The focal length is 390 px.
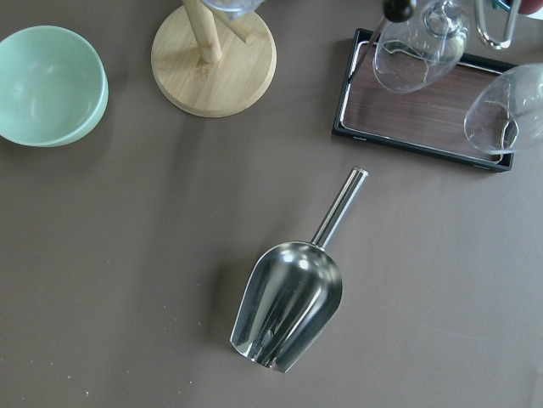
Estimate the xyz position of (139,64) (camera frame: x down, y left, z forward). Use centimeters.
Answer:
(-16.9, 16.2, 47.8)

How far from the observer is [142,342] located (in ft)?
1.433

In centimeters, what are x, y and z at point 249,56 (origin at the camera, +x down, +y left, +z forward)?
(-17.6, 2.8, 47.3)

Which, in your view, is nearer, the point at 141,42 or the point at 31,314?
the point at 31,314

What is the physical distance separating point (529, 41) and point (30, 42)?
0.595 m

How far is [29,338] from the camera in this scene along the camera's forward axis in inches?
17.09

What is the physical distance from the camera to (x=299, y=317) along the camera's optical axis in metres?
0.421

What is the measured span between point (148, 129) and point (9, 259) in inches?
8.48

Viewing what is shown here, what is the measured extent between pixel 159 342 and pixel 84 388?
0.309 ft

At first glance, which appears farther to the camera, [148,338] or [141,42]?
[141,42]

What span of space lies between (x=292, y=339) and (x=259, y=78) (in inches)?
11.85

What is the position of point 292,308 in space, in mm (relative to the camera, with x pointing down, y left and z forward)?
(114, -21, 423)

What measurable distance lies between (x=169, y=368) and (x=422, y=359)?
28.3 centimetres

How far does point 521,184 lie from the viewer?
0.471m

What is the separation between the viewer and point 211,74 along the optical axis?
1.534 feet

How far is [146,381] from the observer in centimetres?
43.2

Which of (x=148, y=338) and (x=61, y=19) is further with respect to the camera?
(x=61, y=19)

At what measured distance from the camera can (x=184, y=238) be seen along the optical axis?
45.2 cm

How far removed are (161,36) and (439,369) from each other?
50.4cm

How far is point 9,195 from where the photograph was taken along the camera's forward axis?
1.488 feet

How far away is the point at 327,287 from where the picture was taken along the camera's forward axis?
419 mm
